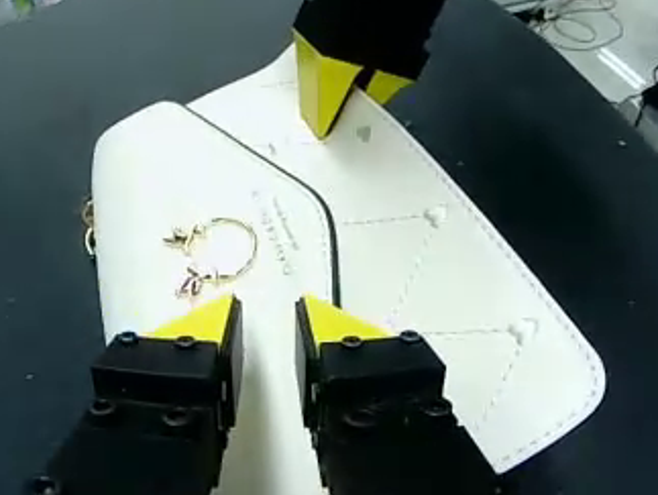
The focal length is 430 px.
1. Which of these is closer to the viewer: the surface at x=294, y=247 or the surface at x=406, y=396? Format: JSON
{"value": "surface at x=406, y=396"}
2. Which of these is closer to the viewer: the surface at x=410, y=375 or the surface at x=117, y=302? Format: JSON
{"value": "surface at x=410, y=375"}
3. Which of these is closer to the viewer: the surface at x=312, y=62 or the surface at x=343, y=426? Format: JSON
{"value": "surface at x=343, y=426"}
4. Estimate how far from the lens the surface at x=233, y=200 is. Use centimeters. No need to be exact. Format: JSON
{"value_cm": 16}
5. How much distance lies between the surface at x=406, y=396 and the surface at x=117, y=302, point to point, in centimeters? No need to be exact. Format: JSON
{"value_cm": 12}
